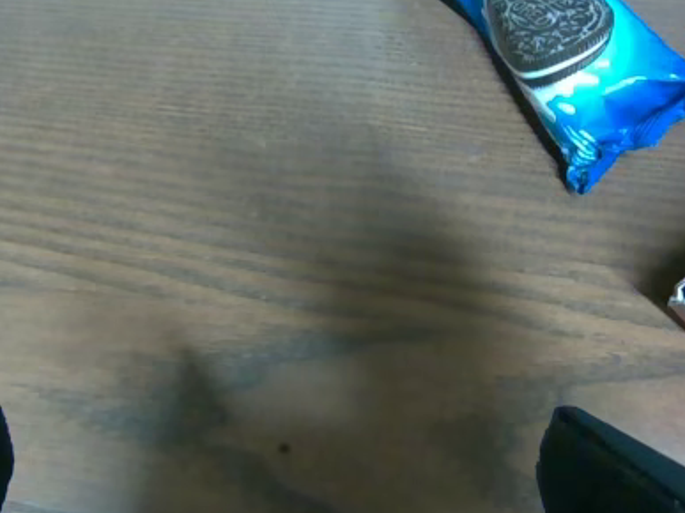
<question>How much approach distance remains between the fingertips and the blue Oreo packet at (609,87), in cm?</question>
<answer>11.3 centimeters.</answer>
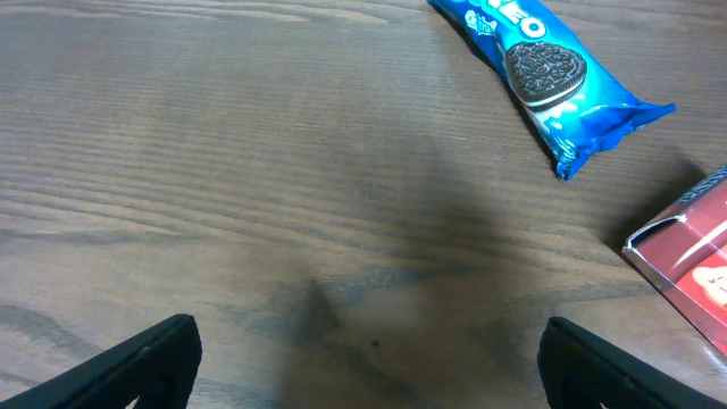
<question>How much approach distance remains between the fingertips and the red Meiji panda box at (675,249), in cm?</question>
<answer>5.3 centimeters.</answer>
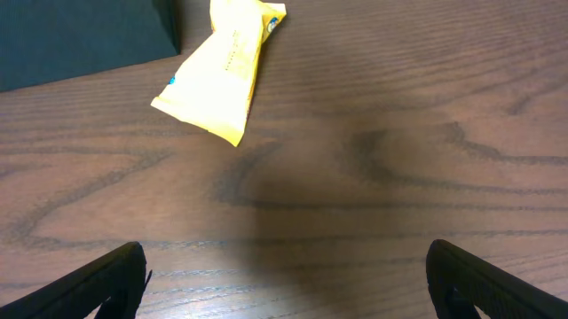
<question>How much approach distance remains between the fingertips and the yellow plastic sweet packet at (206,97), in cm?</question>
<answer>13.1 centimeters.</answer>
